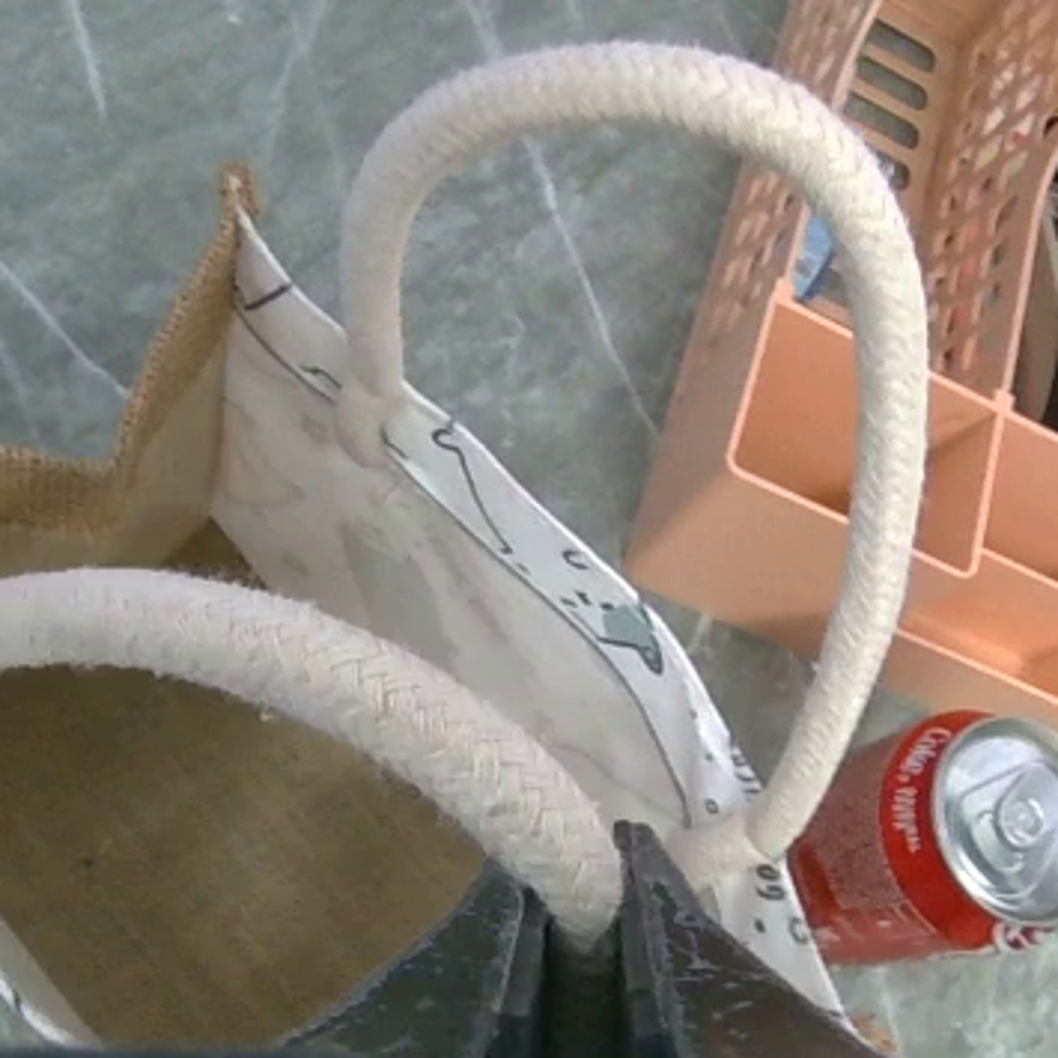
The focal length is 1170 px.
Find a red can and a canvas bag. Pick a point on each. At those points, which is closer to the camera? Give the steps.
Red can: pixel (955, 835), depth ≈ 29.1 cm
Canvas bag: pixel (174, 865), depth ≈ 33.3 cm
Depths: 29.1 < 33.3
Answer: red can
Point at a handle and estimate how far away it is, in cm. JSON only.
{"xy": [692, 90], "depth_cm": 13.1}
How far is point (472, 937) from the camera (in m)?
0.10
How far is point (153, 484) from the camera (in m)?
0.27
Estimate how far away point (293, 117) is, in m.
0.41
